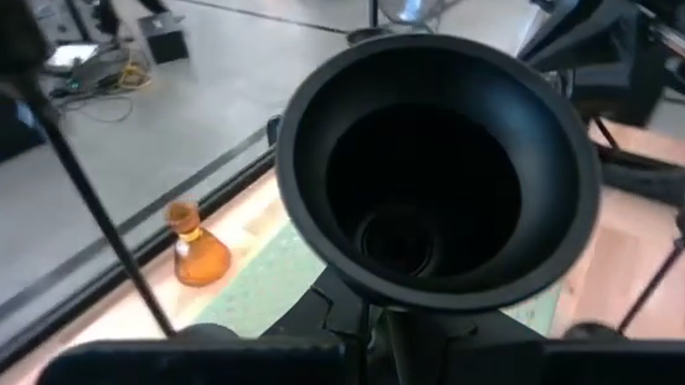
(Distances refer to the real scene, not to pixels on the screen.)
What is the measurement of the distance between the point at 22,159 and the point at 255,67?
62.44 inches

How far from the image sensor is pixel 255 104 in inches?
103.07

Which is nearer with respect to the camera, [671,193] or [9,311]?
[671,193]

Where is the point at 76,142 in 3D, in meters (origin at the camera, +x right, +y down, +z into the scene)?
(-1.612, -0.305, 2.392)

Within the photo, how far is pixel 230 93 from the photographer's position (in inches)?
108.07

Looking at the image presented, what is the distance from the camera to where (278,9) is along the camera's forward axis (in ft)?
12.796

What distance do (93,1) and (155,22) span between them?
1.491 ft

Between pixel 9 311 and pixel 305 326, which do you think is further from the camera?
pixel 9 311

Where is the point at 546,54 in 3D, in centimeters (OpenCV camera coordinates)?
(16.0, -10.9, 31.3)

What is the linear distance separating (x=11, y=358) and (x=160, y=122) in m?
2.338

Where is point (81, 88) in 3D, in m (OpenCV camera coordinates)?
(-1.865, -0.739, 2.812)

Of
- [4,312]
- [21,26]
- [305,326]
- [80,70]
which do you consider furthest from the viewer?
[80,70]

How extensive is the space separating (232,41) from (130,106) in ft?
3.654

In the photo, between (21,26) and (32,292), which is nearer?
(21,26)

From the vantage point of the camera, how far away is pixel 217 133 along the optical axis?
2390 millimetres

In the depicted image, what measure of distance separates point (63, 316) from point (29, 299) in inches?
58.70

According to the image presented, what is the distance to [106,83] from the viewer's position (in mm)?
2911

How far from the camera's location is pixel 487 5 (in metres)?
3.523

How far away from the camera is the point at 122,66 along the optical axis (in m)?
3.024

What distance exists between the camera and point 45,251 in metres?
1.756

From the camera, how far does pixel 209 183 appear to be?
6.754ft

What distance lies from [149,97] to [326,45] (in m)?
1.412

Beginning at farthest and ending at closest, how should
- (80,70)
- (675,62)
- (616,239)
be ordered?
(80,70)
(616,239)
(675,62)
